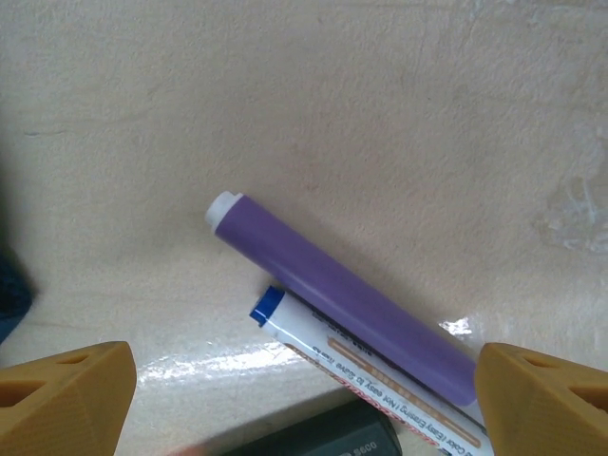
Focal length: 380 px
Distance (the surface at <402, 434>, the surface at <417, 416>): 22 mm.
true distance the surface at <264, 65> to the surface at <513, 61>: 71 mm.
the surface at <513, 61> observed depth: 104 mm.
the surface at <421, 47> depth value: 106 mm.
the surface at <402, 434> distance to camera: 133 mm.
